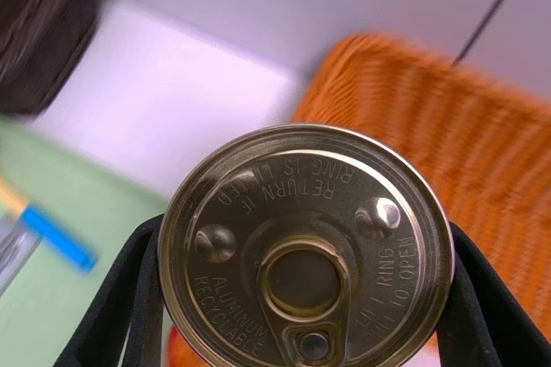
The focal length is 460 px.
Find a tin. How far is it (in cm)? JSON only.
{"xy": [307, 241], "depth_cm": 9.9}
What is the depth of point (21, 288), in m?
0.354
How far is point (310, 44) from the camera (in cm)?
37.9
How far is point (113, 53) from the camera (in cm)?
42.5
